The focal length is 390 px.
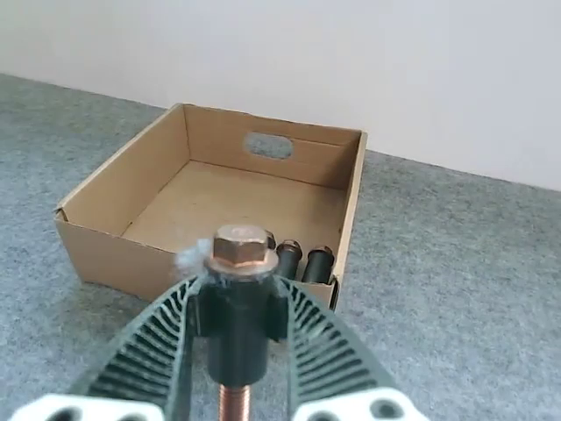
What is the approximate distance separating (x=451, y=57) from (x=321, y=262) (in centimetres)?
23.5

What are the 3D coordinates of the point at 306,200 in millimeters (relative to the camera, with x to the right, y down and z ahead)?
(18, -10, 378)

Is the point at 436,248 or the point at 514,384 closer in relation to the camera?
the point at 514,384

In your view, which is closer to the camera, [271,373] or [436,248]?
[271,373]

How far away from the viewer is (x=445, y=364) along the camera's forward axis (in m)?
0.251

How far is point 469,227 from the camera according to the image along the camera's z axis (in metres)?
0.360

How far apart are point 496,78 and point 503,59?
0.057 ft

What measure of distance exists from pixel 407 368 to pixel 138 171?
0.839 feet

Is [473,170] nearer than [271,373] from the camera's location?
No

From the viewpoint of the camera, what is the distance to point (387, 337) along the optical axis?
26.4cm

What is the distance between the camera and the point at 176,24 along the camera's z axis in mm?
444

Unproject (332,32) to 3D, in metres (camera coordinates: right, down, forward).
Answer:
(0.045, -0.176, 0.392)

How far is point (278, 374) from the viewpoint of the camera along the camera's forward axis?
246 mm

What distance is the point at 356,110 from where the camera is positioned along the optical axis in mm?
429

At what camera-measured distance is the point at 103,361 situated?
8.2cm

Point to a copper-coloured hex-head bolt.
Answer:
[239,248]

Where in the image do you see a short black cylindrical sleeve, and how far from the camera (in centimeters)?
(237, 338), 11.0 centimeters

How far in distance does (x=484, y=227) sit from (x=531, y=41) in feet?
0.544

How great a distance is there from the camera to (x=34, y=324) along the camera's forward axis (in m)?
0.267
